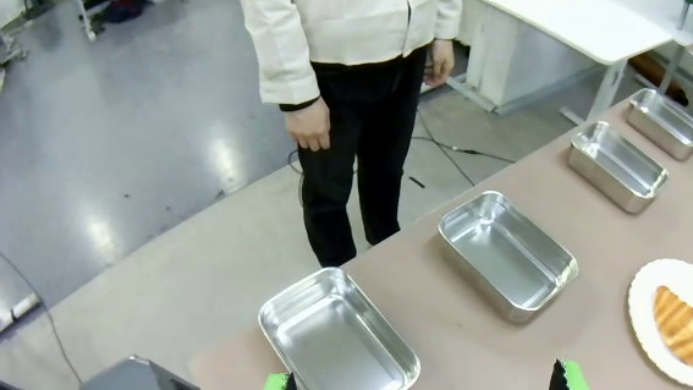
Which object has the smaller footprint in reality, the container seen at (x=498, y=248) or the bread?
Answer: The bread
Getting the container seen at (x=498, y=248) to the bread means moving it which way on screen, right or left?
Answer: Right
Imagine sliding the plate seen at (x=688, y=280) to where the container seen at (x=498, y=248) is: how far left/right, up/down and forward/back does it go, by the camera's axes? Give it in mm. Roughly is fine.
Answer: Left: 333 mm, then up: 51 mm, then forward: 32 mm
Determine whether the container seen at (x=498, y=248) is down or up from the bread in the image.
Answer: Up
